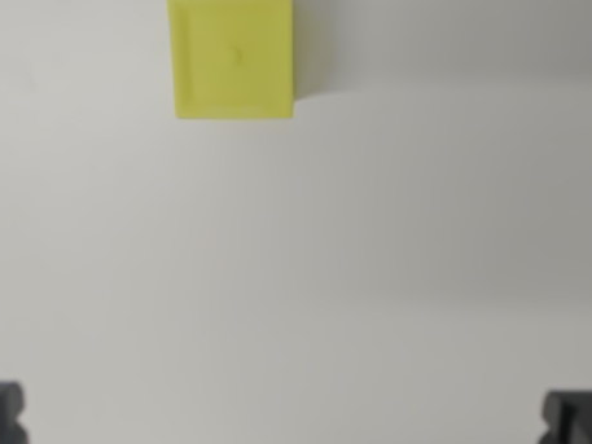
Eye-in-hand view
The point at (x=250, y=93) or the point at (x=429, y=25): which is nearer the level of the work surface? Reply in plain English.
The point at (x=429, y=25) is lower.
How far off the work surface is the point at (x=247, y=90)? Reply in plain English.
Its height is 0.050 m.
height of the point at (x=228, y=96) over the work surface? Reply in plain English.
It's 0.051 m up.
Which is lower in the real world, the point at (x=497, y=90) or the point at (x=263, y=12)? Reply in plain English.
The point at (x=497, y=90) is lower.
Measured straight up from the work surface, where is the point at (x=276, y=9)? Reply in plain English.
It's 0.050 m up.
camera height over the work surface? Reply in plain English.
The camera is at 0.350 m.
